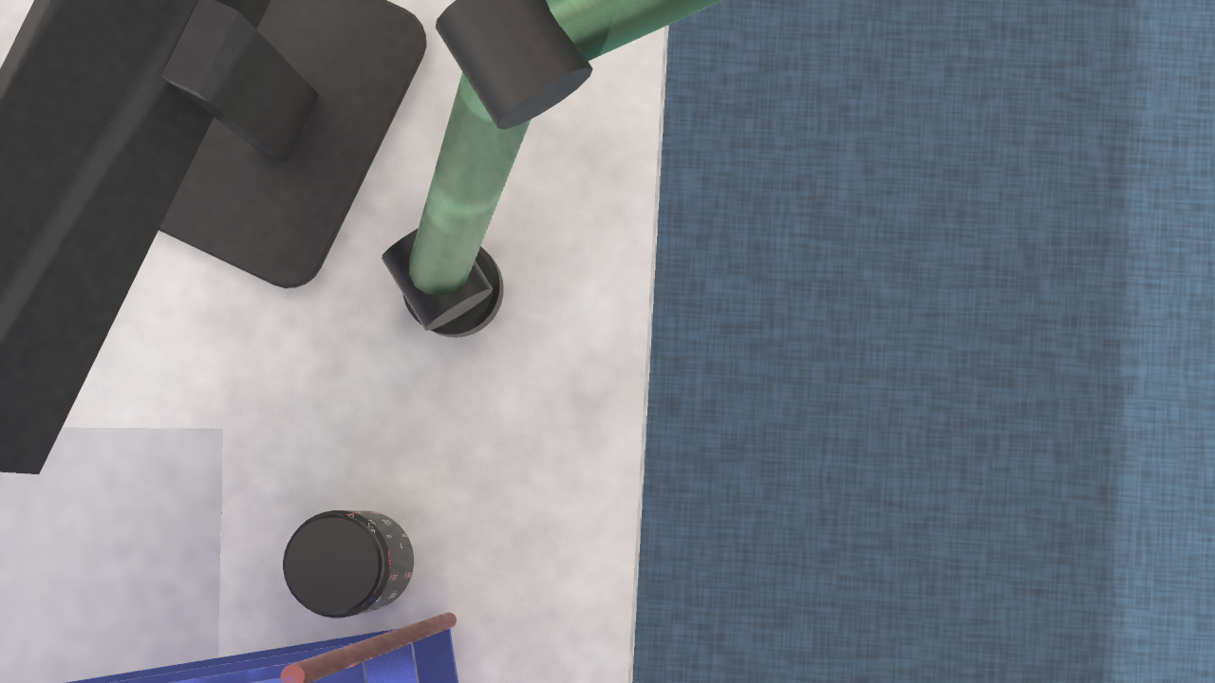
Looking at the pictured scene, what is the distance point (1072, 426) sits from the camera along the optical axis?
2.312m

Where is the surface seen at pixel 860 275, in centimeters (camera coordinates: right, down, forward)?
(25.9, -6.8, 233.5)

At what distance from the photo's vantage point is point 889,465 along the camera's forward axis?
7.608ft

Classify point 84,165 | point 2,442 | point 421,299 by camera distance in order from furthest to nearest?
point 421,299, point 2,442, point 84,165

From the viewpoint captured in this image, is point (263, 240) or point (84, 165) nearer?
point (84, 165)

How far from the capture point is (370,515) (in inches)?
60.81

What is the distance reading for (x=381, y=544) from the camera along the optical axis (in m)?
1.497

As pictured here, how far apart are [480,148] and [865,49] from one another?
1246mm

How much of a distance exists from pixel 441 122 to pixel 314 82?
0.314ft

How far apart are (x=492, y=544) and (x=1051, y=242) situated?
3.034 feet

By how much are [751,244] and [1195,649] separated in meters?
0.605

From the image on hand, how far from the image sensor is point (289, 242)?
1628 mm

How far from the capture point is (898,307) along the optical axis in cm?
233.1

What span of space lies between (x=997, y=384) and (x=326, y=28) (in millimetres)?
945

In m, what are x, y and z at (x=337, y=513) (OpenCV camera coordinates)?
(-0.178, 0.113, 1.501)

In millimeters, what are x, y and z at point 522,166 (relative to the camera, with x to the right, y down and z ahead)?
(-61, -126, 1634)

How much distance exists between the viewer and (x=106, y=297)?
146.6 cm

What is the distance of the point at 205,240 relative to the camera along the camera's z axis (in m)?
1.632

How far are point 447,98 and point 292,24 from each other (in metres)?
0.123

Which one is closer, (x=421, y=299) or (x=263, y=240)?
(x=421, y=299)

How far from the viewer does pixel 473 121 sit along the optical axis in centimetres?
113.7

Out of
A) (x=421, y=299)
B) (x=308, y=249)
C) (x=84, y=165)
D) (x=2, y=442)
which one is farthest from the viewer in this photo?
(x=308, y=249)

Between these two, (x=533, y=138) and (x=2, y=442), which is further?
(x=533, y=138)
